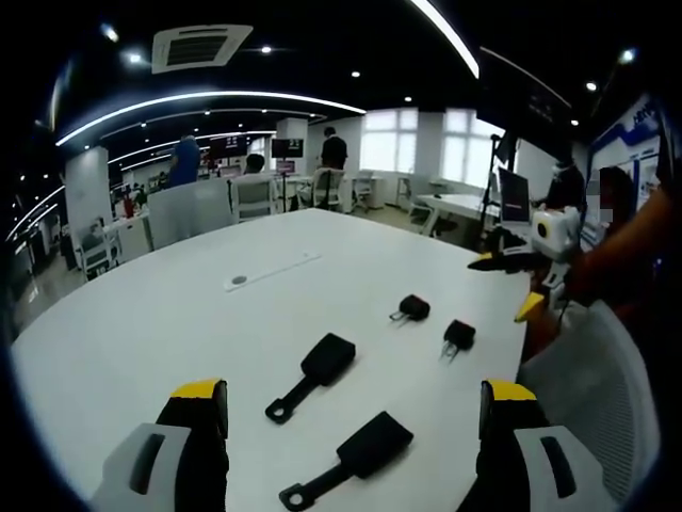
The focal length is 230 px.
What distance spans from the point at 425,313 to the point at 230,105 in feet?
18.147

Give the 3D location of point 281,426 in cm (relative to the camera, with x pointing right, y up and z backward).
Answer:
(-8.3, -18.4, -21.5)

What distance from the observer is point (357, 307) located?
0.435m

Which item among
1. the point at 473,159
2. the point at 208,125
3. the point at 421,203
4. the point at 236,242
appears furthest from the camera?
the point at 208,125

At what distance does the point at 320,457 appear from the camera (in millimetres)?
185

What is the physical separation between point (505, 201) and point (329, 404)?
89.6cm

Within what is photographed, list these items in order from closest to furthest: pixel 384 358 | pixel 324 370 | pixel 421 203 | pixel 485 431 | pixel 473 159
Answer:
pixel 485 431 < pixel 324 370 < pixel 384 358 < pixel 421 203 < pixel 473 159

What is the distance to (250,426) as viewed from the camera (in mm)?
208

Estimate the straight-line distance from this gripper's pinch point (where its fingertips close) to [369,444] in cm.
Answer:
13.8

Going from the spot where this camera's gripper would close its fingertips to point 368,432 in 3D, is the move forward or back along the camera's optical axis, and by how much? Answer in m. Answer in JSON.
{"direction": "forward", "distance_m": 0.080}

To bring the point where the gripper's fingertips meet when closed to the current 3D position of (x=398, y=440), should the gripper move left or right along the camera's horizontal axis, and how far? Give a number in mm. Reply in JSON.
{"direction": "right", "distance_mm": 46}

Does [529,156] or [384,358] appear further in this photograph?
[529,156]

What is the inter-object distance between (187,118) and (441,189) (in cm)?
609.3

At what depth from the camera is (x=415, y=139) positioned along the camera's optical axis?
4105 millimetres

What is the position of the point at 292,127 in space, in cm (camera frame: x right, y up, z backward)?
(-159.1, 392.1, -502.4)

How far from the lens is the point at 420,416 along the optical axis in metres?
0.233

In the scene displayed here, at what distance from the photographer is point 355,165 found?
5297 millimetres

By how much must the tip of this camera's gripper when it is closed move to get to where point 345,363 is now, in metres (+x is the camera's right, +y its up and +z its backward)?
(-0.011, -0.070, -0.185)

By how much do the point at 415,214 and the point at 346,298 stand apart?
7.325 feet

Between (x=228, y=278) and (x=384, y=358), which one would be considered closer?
(x=384, y=358)

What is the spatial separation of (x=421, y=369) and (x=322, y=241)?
0.553 m

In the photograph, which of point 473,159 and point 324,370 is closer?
point 324,370

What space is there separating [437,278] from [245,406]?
1.656ft

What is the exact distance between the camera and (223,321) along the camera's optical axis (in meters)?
0.370

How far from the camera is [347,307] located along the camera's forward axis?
43.4 cm

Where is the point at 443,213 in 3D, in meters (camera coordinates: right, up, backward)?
(1.045, 0.661, -2.330)

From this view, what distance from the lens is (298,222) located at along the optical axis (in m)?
0.971
